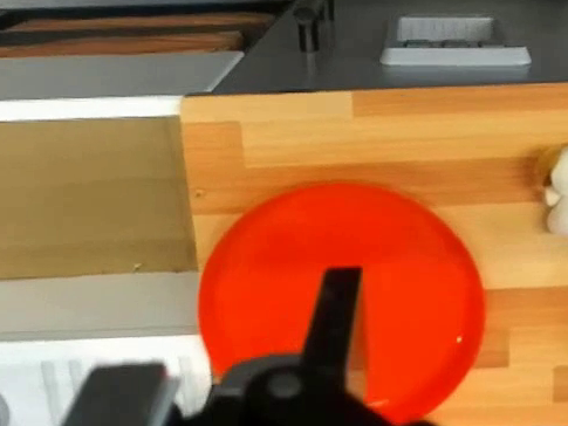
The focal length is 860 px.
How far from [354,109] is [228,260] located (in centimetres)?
13.1

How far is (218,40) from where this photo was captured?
84.7 cm

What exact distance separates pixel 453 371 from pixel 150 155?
10.87 inches

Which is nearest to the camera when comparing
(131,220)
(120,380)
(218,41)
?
(120,380)

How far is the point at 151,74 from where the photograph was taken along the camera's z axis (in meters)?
0.660

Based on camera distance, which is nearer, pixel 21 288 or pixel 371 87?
pixel 371 87

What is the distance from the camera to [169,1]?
1136 mm

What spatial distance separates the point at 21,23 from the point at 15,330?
529mm

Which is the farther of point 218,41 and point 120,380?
point 218,41

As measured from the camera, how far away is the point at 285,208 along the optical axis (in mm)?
564

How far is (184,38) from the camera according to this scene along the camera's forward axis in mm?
881

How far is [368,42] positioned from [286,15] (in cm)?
17.5

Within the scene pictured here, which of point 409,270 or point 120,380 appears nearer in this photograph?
point 120,380

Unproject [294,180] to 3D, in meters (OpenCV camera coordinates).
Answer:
(0.008, -0.021, 0.563)

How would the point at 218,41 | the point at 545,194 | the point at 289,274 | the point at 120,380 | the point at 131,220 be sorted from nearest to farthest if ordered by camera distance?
the point at 120,380, the point at 545,194, the point at 289,274, the point at 131,220, the point at 218,41

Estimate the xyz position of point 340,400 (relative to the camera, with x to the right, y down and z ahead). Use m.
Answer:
(0.007, 0.024, 0.110)

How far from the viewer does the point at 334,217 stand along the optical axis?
1.843ft

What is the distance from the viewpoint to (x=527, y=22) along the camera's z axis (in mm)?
806

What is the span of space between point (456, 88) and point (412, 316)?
15.9 cm

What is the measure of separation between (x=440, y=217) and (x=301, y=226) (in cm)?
9.1

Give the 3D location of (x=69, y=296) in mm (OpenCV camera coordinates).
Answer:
(-158, 63, 700)

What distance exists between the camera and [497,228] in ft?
1.801

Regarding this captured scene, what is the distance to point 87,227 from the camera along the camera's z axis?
2.299ft
